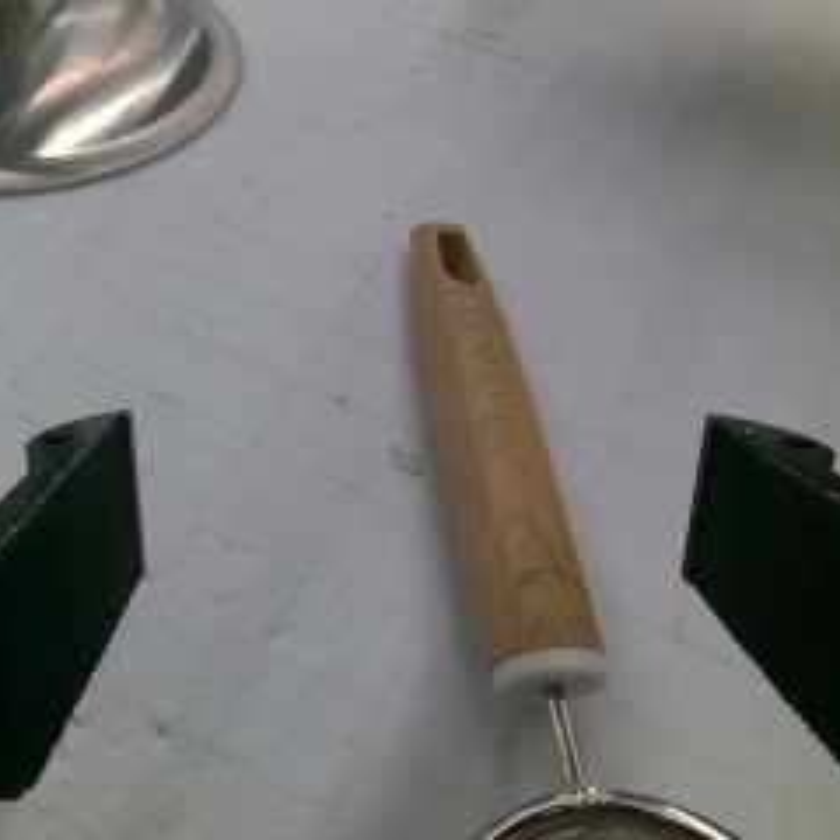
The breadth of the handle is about 20 millimeters.
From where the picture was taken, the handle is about 127 millimeters away.
